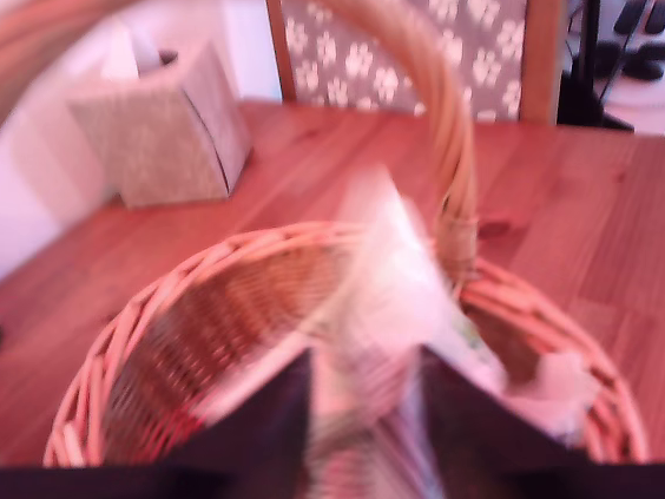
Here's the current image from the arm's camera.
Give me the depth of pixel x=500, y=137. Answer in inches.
19.2 in
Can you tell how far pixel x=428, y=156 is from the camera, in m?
0.491 m
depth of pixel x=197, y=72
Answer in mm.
469 mm
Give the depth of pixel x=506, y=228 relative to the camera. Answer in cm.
39.4 cm
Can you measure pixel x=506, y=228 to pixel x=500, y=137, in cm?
13.0 cm
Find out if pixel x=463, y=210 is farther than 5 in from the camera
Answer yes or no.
Yes
